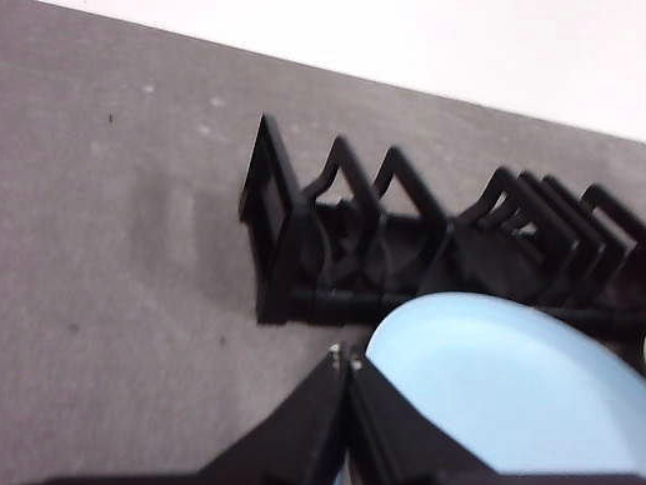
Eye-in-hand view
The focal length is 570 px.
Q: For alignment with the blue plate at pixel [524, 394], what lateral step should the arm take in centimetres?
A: Something like 11 cm to the right.
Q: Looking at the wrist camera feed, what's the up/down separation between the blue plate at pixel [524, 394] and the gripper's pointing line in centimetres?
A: 14 cm down.
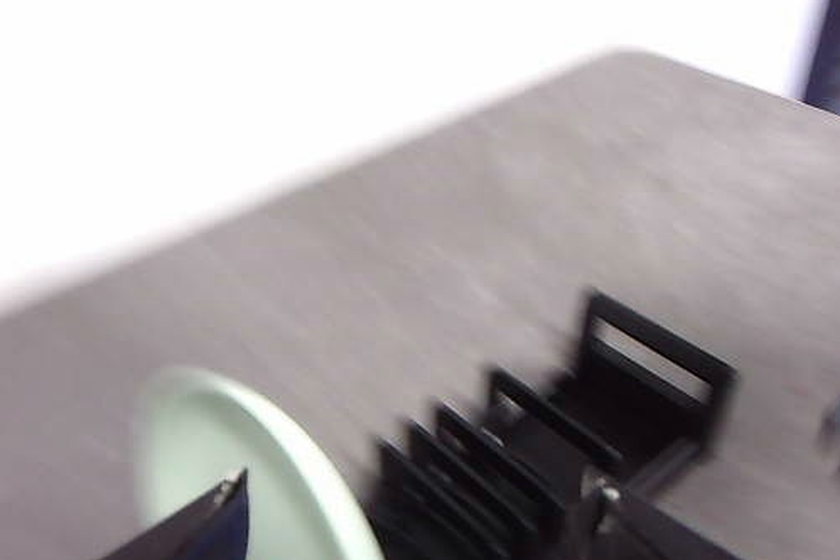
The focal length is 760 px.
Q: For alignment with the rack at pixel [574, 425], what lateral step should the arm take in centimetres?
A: Something like 10 cm to the right.
